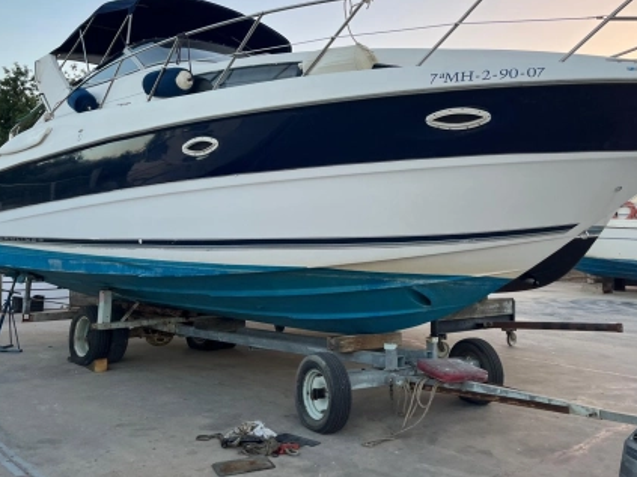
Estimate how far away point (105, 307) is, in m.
5.969
